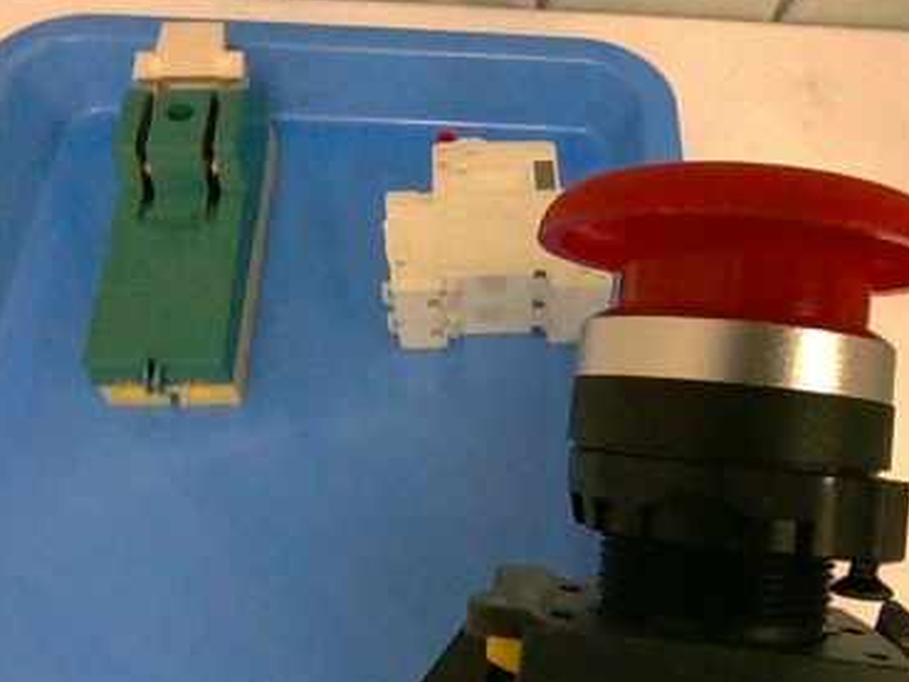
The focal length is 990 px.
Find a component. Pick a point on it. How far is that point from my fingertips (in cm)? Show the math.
Where the fingertips would meet: at (671, 600), depth ≈ 10.2 cm
Component: at (468, 253), depth ≈ 32.1 cm
Forward = object depth - fingertip depth = 32.1 - 10.2 = 21.9 cm
Right of the fingertips ≈ -4.7 cm
Down from the fingertips ≈ -6.7 cm
Distance = sqrt(forward^2 + right^2 + down^2) = sqrt(21.9^2 + (-4.7)^2 + (-6.7)^2) = 23.4 cm
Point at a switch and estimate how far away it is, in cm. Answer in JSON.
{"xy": [179, 243], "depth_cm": 31.9}
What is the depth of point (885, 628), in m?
0.093
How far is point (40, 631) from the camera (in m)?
0.283
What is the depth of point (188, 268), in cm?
31.5
